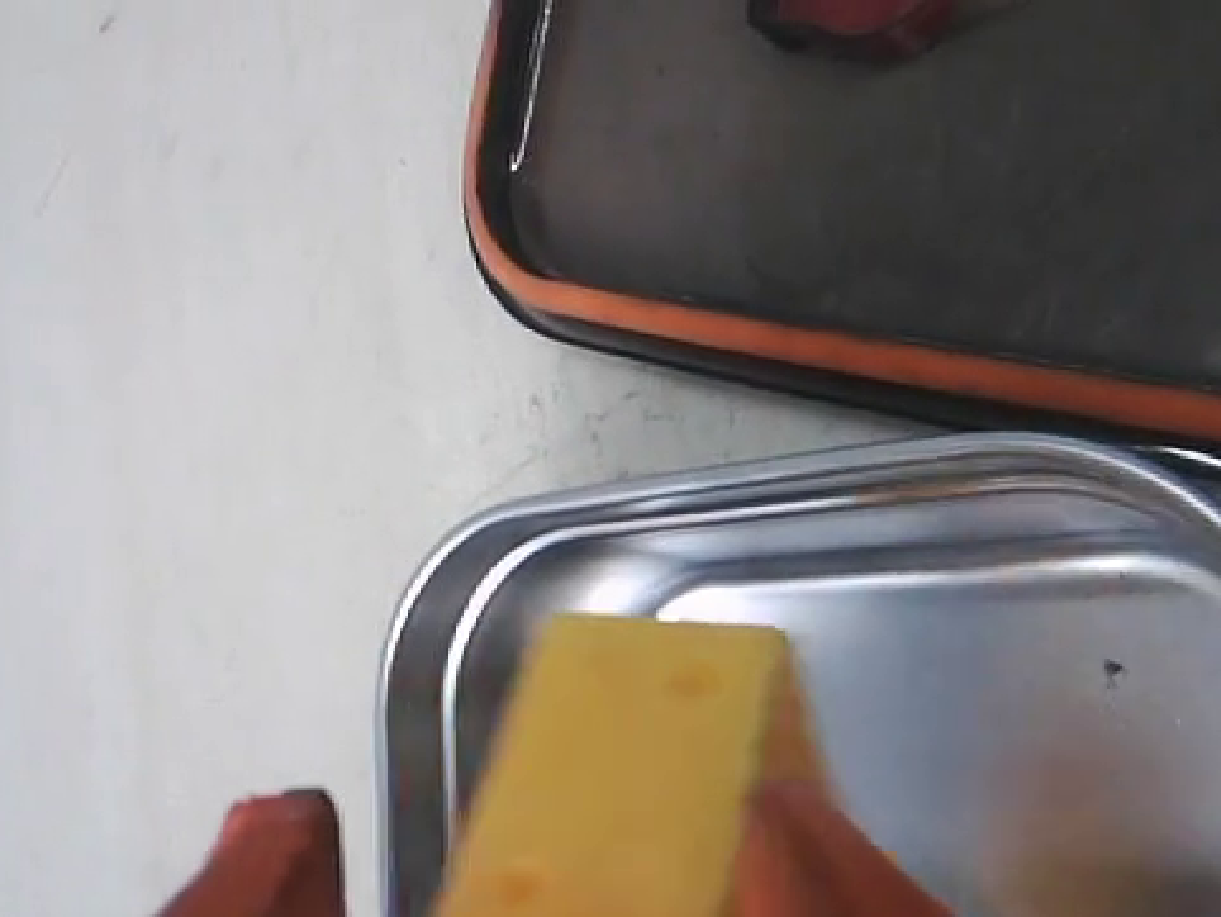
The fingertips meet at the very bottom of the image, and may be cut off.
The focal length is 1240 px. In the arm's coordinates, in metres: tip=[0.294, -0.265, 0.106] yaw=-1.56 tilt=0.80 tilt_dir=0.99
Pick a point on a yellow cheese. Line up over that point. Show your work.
Yellow cheese: at (619, 809)
Spot straight below the gripper: (587, 873)
Error right in the image ≈ -0.001 m
Error up in the image ≈ 0.006 m
Image right, in the arm's axes = (cos(yaw), sin(yaw)) = (cos(-1.56), sin(-1.56)) = (0.011, -1.000)
Image up, in the arm's axes = (-sin(yaw), cos(yaw)) = (1.000, 0.011)
Move = error right × image right + error up × image up = -0.001 × (0.011, -1.000) + 0.006 × (1.000, 0.011) = (0.006, 0.001) m
Goal = tip + move = (0.294, -0.265) + (0.006, 0.001) = (0.300, -0.264) m
Length of the move = √(0.006² + 0.001²) = 0.006 m
Already lined up (within 0.02 m)? 0.006 < 0.02, so yes
